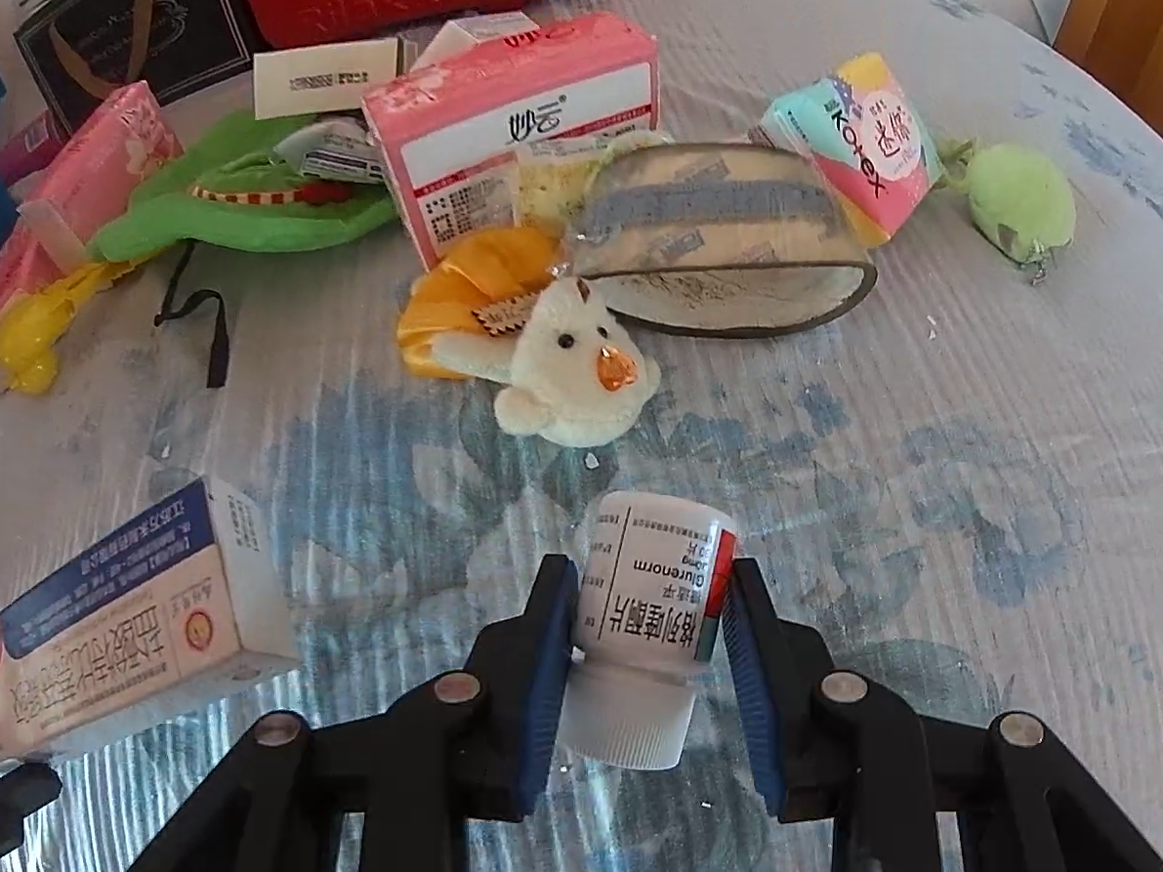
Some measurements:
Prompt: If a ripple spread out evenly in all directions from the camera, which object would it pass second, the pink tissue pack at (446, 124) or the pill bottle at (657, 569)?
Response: the pink tissue pack

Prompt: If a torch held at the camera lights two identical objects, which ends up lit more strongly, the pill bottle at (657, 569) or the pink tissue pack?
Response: the pill bottle

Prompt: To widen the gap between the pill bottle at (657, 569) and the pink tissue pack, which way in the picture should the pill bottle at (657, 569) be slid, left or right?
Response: right

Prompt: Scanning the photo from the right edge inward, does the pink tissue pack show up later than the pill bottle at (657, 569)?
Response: yes

